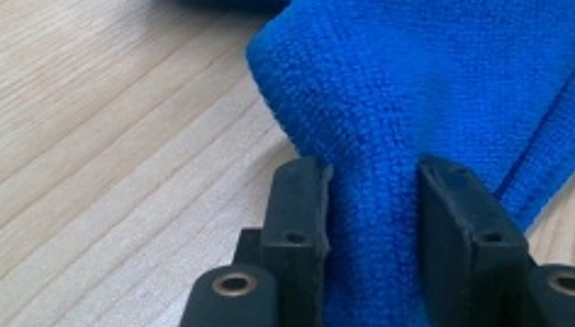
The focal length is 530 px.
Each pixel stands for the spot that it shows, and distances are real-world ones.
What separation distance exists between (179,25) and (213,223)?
0.068 meters

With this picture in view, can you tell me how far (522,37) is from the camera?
12.7cm

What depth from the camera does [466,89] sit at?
0.112 metres

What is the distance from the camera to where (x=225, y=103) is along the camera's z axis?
6.05 inches

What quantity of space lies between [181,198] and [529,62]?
93 millimetres

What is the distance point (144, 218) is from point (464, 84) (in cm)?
8.4

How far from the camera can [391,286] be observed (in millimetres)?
88

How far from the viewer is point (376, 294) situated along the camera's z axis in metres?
0.088

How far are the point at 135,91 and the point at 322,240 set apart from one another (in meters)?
0.096

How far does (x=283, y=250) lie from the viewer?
7.2 cm

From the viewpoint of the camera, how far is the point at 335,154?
0.316ft

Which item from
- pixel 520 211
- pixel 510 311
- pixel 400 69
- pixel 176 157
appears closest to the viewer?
pixel 510 311

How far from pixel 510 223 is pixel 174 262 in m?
0.084

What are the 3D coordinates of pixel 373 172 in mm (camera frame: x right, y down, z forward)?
(15, 2, 92)

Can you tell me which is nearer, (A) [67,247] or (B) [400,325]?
(B) [400,325]

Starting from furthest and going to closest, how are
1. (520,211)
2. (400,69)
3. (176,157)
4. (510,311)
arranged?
(176,157) → (520,211) → (400,69) → (510,311)

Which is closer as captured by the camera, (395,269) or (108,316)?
(395,269)

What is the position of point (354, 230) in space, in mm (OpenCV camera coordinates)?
(12, 12, 91)

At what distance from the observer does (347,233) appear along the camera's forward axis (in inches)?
3.59

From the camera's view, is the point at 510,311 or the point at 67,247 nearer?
the point at 510,311

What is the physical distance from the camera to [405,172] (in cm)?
9.3

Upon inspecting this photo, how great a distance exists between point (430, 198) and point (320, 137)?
23mm

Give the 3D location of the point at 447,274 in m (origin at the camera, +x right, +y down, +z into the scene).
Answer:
(0.024, 0.017, 0.078)
